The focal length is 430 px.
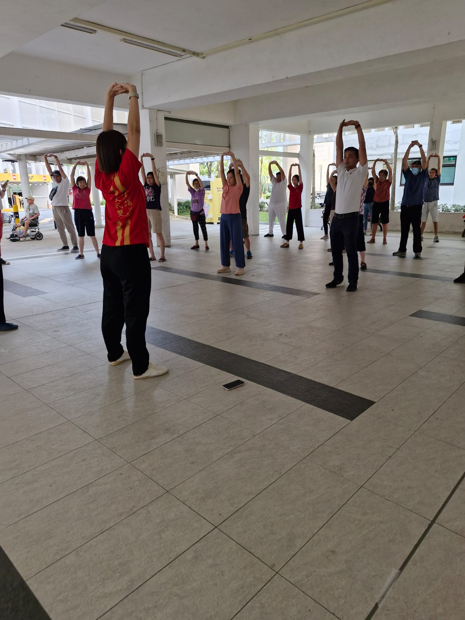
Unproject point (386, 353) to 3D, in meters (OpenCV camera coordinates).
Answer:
(1.24, 0.35, 3.45)

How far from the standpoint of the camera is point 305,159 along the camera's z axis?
1447 cm

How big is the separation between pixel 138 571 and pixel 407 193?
764 centimetres

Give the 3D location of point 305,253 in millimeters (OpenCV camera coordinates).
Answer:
(1501, -1165, 8867)

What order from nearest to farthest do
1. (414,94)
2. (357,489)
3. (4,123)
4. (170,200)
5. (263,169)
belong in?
(357,489) → (414,94) → (4,123) → (170,200) → (263,169)

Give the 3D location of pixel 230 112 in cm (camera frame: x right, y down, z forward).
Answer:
(-6, -550, 1198)

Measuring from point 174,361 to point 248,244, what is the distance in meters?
5.33

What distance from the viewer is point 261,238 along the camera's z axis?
11688 mm

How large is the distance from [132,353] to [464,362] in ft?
8.12

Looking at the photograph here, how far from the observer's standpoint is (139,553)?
1.59 metres

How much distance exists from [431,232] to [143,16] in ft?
32.5

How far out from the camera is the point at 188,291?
18.8 feet

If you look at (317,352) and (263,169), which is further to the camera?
(263,169)

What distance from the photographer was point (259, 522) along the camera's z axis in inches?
68.0

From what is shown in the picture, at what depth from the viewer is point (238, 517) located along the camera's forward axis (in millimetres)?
1759

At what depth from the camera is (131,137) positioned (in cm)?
268

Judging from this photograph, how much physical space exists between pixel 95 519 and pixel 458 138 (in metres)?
17.1

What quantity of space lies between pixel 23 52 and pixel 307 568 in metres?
9.02

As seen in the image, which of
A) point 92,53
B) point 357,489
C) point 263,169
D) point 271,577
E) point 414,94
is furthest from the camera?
point 263,169

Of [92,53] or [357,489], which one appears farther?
[92,53]

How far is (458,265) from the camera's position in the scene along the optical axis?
7.29 meters

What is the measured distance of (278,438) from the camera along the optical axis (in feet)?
7.62

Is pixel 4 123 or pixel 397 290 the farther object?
pixel 4 123
